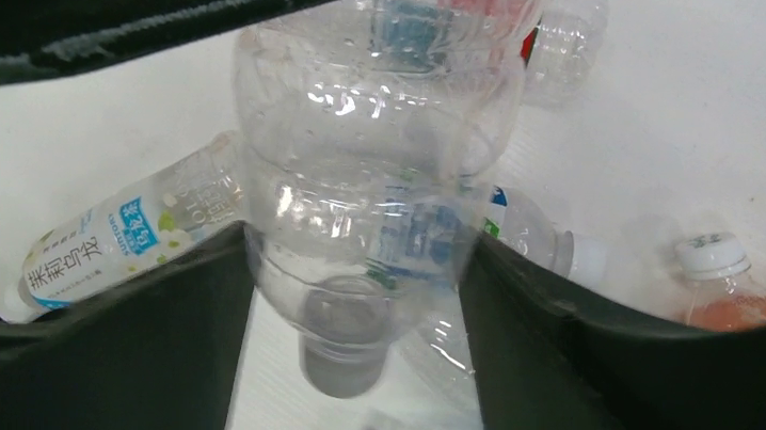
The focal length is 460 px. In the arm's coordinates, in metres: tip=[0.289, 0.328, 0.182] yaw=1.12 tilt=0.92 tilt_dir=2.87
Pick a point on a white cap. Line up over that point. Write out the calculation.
White cap: pixel (712, 255)
Where the gripper would land: (415, 208)
Error right in the picture ≈ 0.163 m
Error up in the picture ≈ -0.021 m
Picture right, in the arm's axes = (cos(yaw), sin(yaw)) = (cos(1.12), sin(1.12)) = (0.436, 0.900)
Picture up, in the arm's axes = (-sin(yaw), cos(yaw)) = (-0.900, 0.436)
Move = error right × picture right + error up × picture up = 0.163 × (0.436, 0.900) + (-0.021) × (-0.900, 0.436) = (0.090, 0.138) m
New position = tip + move = (0.289, 0.328) + (0.090, 0.138) = (0.379, 0.466) m
Length of the move = √(0.090² + 0.138²) = 0.165 m
Lined up to begin with (within 0.02 m)? 0.165 ≥ 0.02, so no
